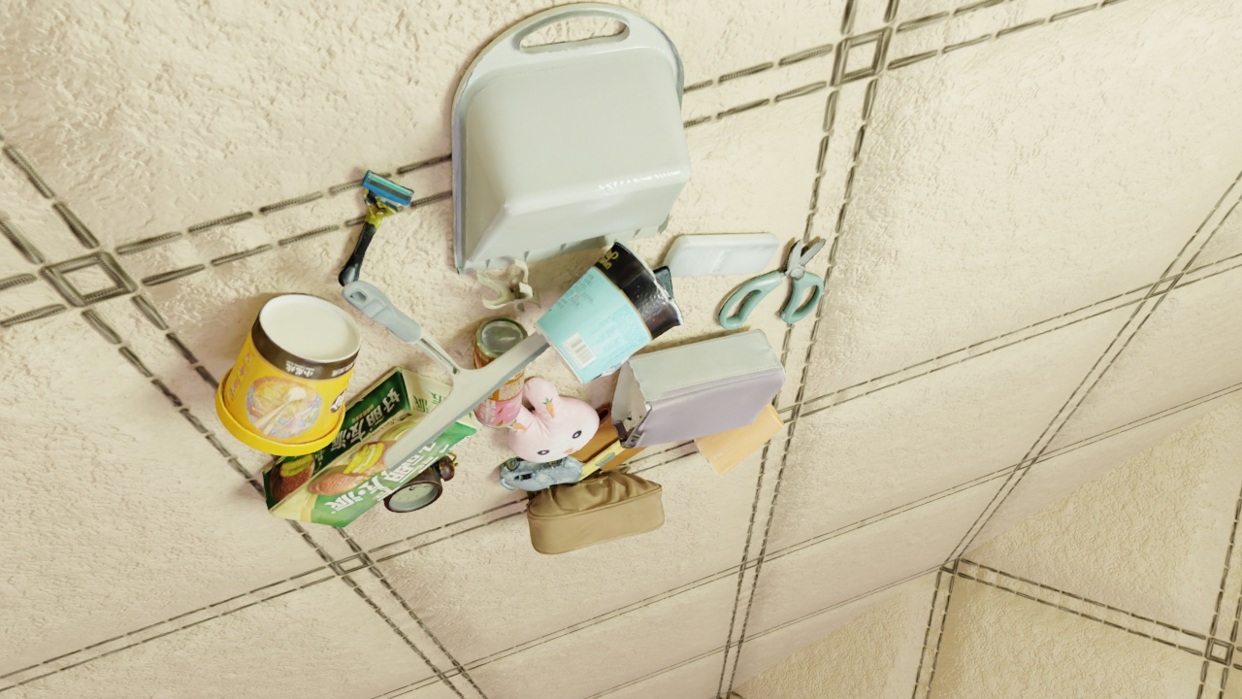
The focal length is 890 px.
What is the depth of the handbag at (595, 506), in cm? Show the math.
Edge pixels: (528, 526), (661, 492)
Actual size across the view: about 20.3 cm
Apparent size = sqrt((661 - 528)^2 + (526 - 492)^2) = 137 px
Distance from the camera = focal length * actual size / apparent size = 890 * 20.3 / 137 = 131.9 cm
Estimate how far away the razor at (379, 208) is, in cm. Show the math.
Edge pixels: (391, 180), (342, 286)
Actual size across the view: about 10.3 cm
Apparent size = sqrt((391 - 342)^2 + (286 - 180)^2) = 117 px
Distance from the camera = focal length * actual size / apparent size = 890 * 10.3 / 117 = 78.4 cm
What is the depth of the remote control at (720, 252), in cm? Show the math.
Edge pixels: (664, 256), (776, 253)
Actual size across the view: about 12.5 cm
Apparent size = sqrt((776 - 664)^2 + (256 - 253)^2) = 112 px
Distance from the camera = focal length * actual size / apparent size = 890 * 12.5 / 112 = 99.3 cm
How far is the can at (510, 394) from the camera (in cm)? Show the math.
Edge pixels: (502, 317), (494, 428)
Actual size across the view: about 12.5 cm
Apparent size = sqrt((502 - 494)^2 + (428 - 317)^2) = 111 px
Distance from the camera = focal length * actual size / apparent size = 890 * 12.5 / 111 = 100.2 cm
